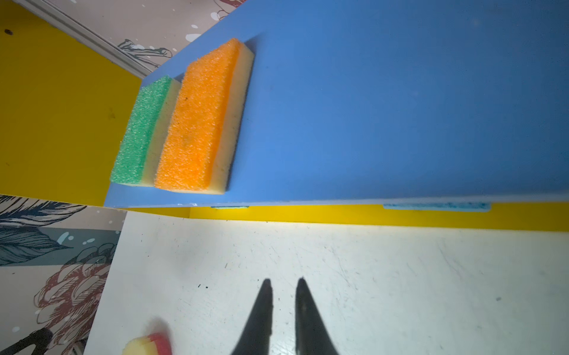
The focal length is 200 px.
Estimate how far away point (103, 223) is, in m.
0.574
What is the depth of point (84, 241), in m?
0.541
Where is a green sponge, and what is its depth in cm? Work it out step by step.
Pixel: (137, 160)
Edge pixels: (130, 185), (160, 78)
Apparent size = √((160 - 130)² + (185 - 78)²) = 111 px
Real size ≈ 11.6 cm
Distance = focal length · real size / apparent size = 200 · 11.6 / 111 = 20.9 cm
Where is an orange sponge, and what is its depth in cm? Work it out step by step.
Pixel: (196, 158)
Edge pixels: (188, 192), (223, 44)
Apparent size = √((223 - 188)² + (192 - 44)²) = 152 px
Real size ≈ 11.6 cm
Distance = focal length · real size / apparent size = 200 · 11.6 / 152 = 15.3 cm
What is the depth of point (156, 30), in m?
0.500
